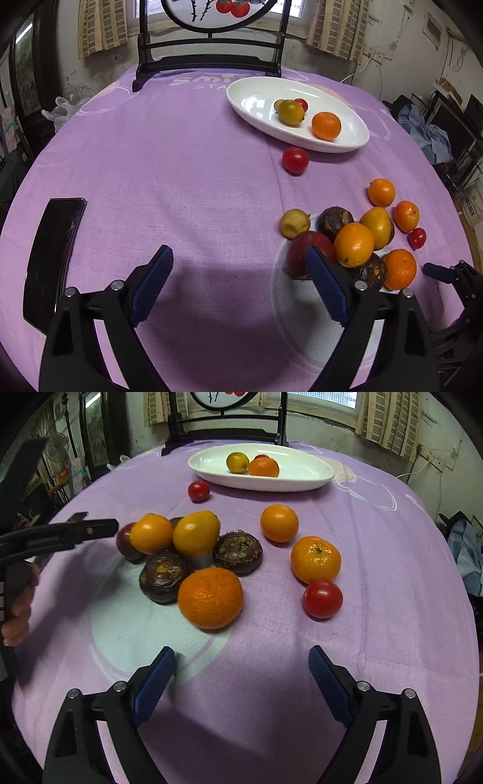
Of the red tomato at (295, 160) and the yellow-green fruit at (290, 112), which lies nearer to the camera?

the red tomato

What's the depth to the white plate at (259, 101)? Spell it out.

thirty-one centimetres

the depth at the orange at (326, 126)? Spell it out.

twenty-three centimetres

Between the spot at (318, 218) and the spot at (336, 300), which is at greater depth?

the spot at (318, 218)

Let me know the depth of the spot at (175, 304). Spell it out.

twelve centimetres

